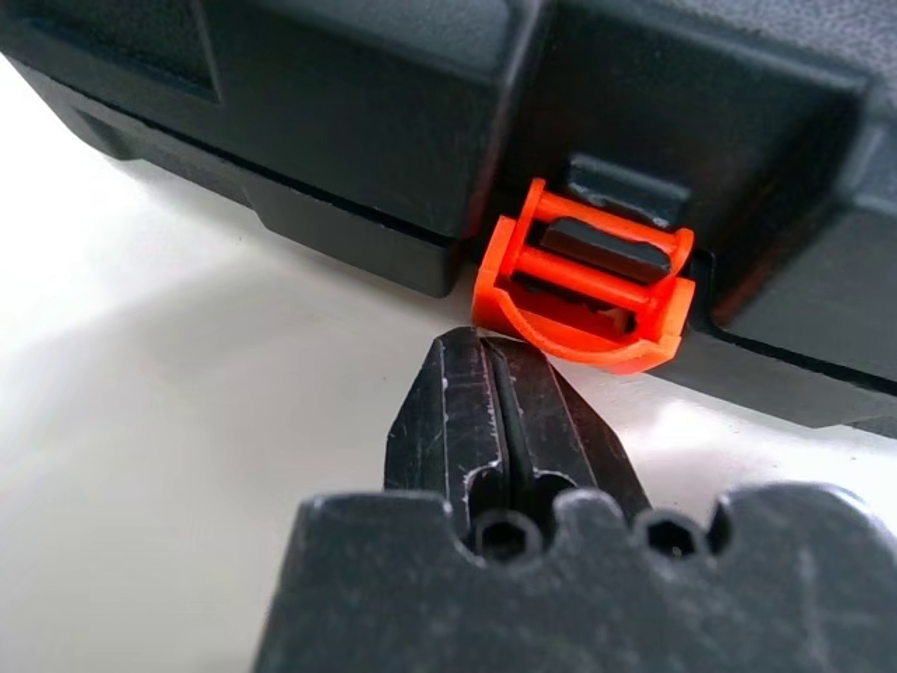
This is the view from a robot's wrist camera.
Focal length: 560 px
Operator: Tell me the width of the orange latch at (580, 281) in the real world.
1) 1.4 cm
2) 2.8 cm
Robot: 2
